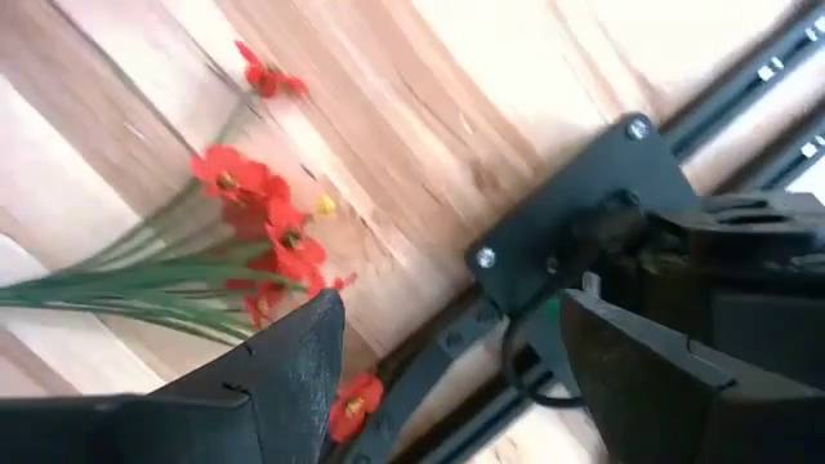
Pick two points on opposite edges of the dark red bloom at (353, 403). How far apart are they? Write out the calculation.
Actual size ≈ 3.3 cm
Opposite edges: (330, 436), (374, 376)
Size in pixels = √((374 - 330)² + (436 - 376)²) = 74 px
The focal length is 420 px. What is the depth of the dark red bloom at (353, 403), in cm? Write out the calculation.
Depth = focal length × actual size / size in pixels = 420 × 3.3 / 74 = 18.7 cm
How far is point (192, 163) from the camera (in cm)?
21.8
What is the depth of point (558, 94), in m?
0.244
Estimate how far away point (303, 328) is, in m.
0.080
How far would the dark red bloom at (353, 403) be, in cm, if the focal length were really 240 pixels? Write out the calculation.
Depth = focal length × actual size / size in pixels = 240 × 3.3 / 74 = 10.7 cm
